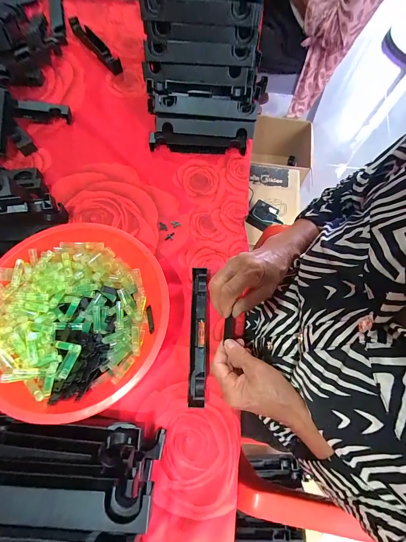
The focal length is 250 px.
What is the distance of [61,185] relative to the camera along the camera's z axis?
491mm

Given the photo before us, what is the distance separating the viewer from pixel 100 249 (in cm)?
38.8

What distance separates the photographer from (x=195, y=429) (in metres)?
0.350

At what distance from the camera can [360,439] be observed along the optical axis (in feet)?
0.655

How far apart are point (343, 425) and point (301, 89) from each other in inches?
42.61

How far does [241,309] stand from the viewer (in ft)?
1.085

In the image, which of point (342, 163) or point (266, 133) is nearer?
point (266, 133)

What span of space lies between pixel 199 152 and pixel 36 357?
0.459 meters

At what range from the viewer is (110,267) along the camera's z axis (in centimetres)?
39.0

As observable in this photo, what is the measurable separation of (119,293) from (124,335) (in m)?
0.060

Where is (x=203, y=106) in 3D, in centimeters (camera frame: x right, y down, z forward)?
(0.1, -31.5, 48.9)

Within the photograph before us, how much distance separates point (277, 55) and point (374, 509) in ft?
3.589

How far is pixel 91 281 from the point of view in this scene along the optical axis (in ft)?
1.230

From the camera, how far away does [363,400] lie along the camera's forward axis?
0.195 m

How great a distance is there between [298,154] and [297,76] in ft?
1.109

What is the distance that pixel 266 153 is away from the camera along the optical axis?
45.55 inches

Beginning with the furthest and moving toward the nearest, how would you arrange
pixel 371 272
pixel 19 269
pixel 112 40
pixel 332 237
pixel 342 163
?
pixel 342 163, pixel 112 40, pixel 19 269, pixel 332 237, pixel 371 272

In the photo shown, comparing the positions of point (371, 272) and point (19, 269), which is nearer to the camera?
point (371, 272)

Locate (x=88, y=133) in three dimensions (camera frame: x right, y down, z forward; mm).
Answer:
(-243, -289, 538)

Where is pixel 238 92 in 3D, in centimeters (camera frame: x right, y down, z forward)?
(6.7, -33.8, 48.3)

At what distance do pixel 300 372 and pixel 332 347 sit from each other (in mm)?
60

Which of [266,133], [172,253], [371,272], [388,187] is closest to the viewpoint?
[371,272]

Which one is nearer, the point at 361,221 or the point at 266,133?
the point at 361,221
